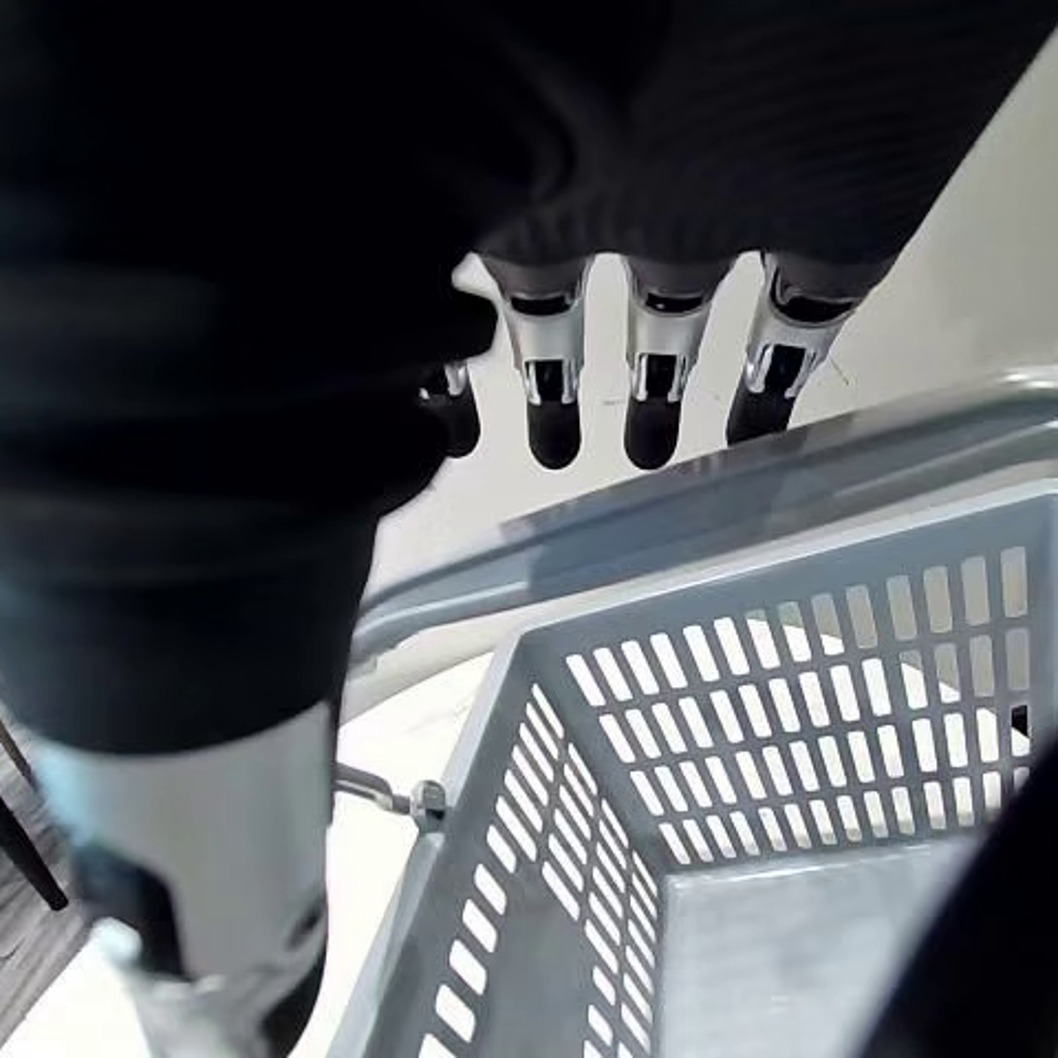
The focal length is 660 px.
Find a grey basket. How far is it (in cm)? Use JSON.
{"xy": [724, 783], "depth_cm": 34.7}
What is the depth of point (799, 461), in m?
0.103
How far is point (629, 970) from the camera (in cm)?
31.1
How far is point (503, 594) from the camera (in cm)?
12.7
